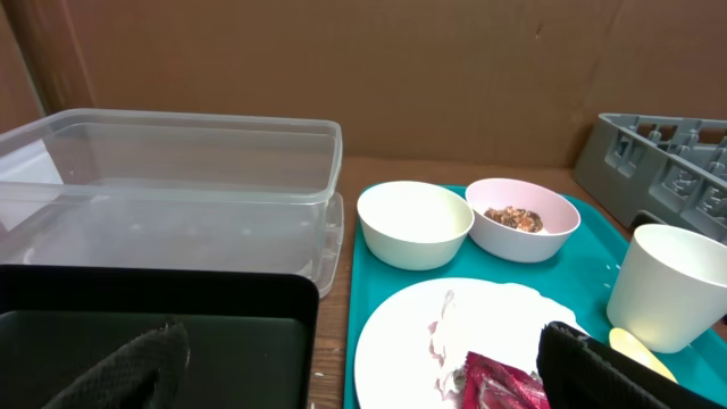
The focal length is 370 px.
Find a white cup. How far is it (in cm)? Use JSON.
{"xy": [667, 302], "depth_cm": 26.8}
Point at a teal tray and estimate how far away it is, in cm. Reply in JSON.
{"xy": [574, 278], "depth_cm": 36.9}
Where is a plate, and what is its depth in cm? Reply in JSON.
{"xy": [508, 311], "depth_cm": 30.8}
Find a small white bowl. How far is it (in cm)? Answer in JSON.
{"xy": [417, 219], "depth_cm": 42.5}
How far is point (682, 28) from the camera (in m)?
0.509
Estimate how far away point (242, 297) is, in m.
0.294
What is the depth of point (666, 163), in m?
0.421
